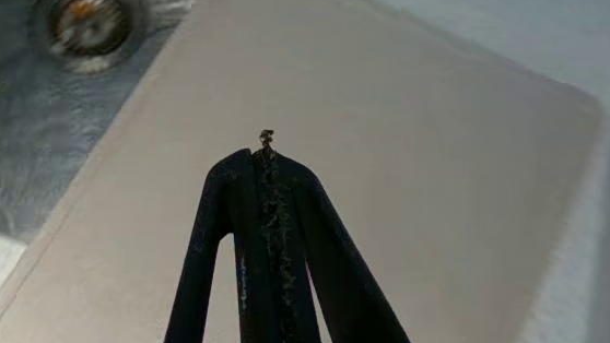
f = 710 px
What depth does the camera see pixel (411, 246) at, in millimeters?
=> 403 millimeters
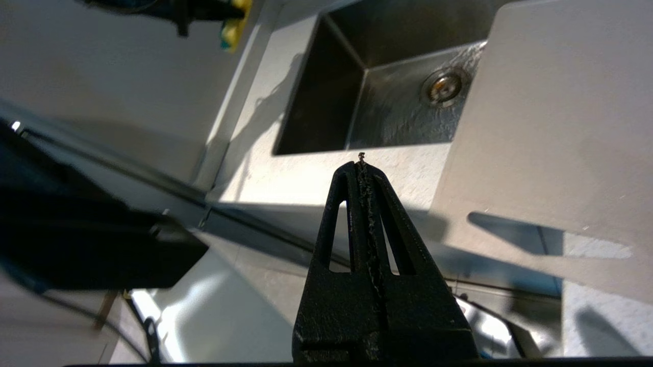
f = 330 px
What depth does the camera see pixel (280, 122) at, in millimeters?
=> 725 millimeters
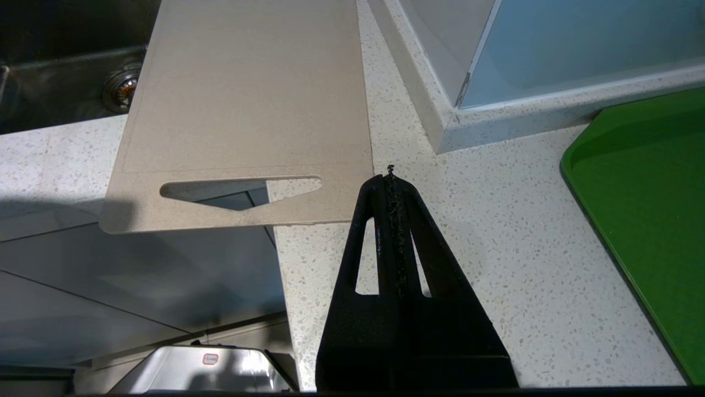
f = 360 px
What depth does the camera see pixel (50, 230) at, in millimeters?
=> 360 millimeters
